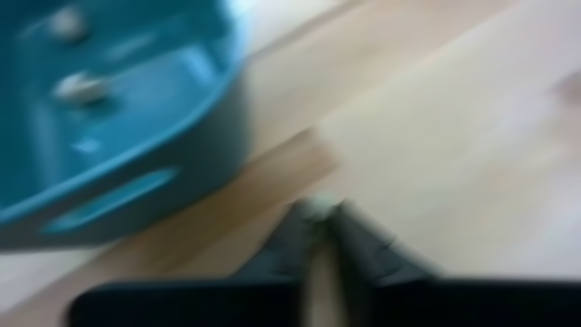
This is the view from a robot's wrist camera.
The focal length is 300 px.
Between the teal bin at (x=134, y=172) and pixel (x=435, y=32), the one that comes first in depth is the teal bin at (x=134, y=172).
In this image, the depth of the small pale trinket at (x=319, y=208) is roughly 10.5 cm.
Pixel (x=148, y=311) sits 3.5 cm from the camera.
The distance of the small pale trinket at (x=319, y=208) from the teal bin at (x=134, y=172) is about 6.1 cm.
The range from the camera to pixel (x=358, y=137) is 12.4 cm.
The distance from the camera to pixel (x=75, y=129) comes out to 13.3 cm.
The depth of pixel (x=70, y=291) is 11.0 cm.
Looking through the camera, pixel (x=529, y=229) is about 10.6 cm away.
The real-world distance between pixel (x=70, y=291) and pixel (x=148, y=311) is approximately 10.4 cm.
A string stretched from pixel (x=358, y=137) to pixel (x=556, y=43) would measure 10.5 cm.
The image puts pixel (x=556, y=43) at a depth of 13.4 cm.
